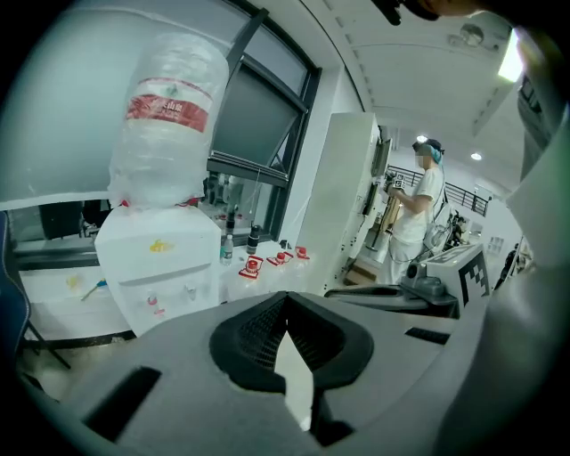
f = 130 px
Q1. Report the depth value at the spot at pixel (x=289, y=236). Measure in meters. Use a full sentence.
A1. Looking through the camera, the spot at pixel (x=289, y=236) is about 1.425 m away.

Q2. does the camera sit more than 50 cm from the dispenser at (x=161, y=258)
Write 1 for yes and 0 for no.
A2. 0

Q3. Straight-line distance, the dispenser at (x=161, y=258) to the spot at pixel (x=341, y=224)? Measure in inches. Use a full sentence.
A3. The dispenser at (x=161, y=258) and the spot at pixel (x=341, y=224) sit about 44.6 in from each other.

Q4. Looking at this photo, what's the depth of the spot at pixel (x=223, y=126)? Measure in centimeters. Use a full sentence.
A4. The spot at pixel (x=223, y=126) appears at a camera distance of 78.7 cm.

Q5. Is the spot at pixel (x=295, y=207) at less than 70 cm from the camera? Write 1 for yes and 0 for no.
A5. 0

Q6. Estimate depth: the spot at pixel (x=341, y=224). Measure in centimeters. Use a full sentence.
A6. From the viewpoint of this photo, the spot at pixel (x=341, y=224) is 107.5 cm away.

